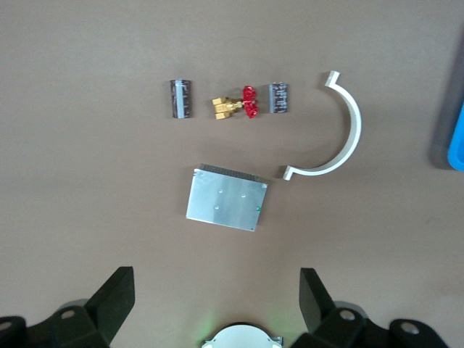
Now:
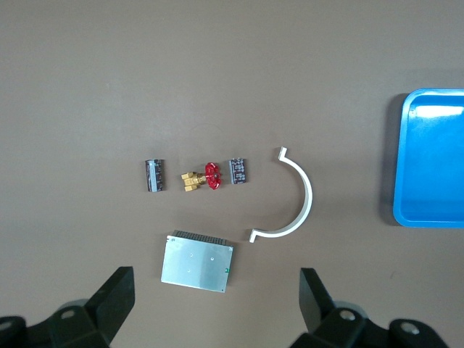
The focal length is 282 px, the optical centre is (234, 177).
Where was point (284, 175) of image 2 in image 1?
[330, 105]
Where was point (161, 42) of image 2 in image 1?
out of view
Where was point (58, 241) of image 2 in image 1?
[71, 171]
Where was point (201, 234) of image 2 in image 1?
[231, 169]
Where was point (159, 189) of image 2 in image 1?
[186, 115]
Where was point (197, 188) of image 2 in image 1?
[229, 116]
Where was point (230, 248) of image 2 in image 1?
[264, 185]
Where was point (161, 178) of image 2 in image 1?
[188, 103]
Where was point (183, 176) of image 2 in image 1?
[214, 101]
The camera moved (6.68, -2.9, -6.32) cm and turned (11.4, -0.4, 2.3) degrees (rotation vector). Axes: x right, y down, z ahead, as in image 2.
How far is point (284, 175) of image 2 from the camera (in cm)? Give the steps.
In image 1: (330, 105)
Lens distortion: small
Corrected for the turn = (330, 105) rotated by (-11.4, 0.4, -2.3) degrees = (327, 159)
Parallax in x = 327 − 284 = 43 px
Pixels from centre = 327 − 234 = 93 px
Depth = (focal length × move right − pixels from centre × move ahead) ÷ parallax = (282 × 6.68 − 93 × (-6.32)) ÷ 43 = (1883.76 − (-587.76)) ÷ 43 = 2471.52 ÷ 43 = 57.5 cm
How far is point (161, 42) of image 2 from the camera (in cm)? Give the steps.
In image 1: out of view, so can't triangulate
Estimated depth ≈ 53.3 cm
